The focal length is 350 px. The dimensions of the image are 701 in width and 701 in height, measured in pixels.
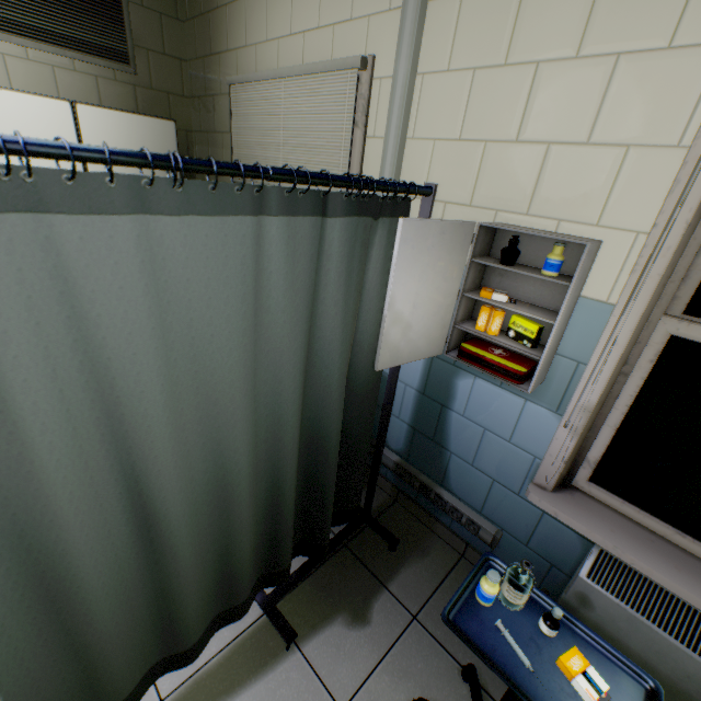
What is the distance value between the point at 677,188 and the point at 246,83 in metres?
2.47

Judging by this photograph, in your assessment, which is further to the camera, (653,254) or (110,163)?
(653,254)

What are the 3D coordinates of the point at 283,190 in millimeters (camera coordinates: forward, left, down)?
(875, 168, -401)

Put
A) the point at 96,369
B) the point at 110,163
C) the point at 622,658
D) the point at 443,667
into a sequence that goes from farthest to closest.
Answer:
the point at 443,667, the point at 622,658, the point at 96,369, the point at 110,163

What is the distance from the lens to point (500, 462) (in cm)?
176

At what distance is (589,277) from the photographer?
131cm

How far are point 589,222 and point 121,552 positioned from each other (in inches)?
71.9

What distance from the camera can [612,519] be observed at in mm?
1490

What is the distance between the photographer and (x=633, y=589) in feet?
4.57

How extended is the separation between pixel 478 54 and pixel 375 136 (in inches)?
22.5

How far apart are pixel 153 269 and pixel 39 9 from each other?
9.80 feet

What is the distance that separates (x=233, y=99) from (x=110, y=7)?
1.07m

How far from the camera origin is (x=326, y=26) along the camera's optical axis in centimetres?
186

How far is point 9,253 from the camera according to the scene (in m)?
0.56

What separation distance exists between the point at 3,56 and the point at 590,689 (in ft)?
13.7

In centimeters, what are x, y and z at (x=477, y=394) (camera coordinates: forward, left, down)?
(176, -63, 22)

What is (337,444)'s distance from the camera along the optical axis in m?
1.46

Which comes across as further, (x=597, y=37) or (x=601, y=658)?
(x=597, y=37)

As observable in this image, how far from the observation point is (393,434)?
225cm

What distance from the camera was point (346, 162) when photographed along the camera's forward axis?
1907 millimetres

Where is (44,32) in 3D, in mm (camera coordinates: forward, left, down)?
(2303, 2011, -2090)

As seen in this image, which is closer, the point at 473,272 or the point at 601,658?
the point at 601,658

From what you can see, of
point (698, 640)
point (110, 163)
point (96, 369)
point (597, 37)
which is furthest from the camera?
point (698, 640)
